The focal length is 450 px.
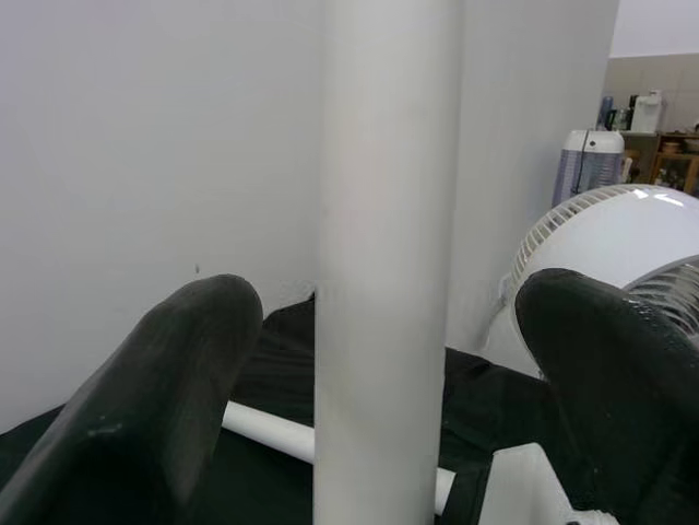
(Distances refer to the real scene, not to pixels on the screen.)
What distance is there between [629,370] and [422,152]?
0.05 metres

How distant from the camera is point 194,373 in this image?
6.6cm

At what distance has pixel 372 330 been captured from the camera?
9.3 cm

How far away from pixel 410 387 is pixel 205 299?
4.7 cm

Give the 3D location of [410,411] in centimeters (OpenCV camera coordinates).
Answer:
(1.3, 3.3, 9.6)

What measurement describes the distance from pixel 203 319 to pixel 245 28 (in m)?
0.52

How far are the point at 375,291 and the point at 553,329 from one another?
37 mm

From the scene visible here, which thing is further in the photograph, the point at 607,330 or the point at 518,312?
the point at 518,312

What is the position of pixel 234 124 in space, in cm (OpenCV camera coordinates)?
(-13.8, -16.1, 52.7)

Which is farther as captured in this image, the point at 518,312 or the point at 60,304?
the point at 60,304

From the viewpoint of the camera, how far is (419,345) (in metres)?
0.10

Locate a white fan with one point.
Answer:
(606, 252)

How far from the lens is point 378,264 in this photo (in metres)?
0.09

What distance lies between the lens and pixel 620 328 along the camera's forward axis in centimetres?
7.0

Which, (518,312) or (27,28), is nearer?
(518,312)

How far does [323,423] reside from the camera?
9.7 cm

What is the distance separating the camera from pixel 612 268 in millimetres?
431

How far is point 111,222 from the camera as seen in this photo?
1.504ft
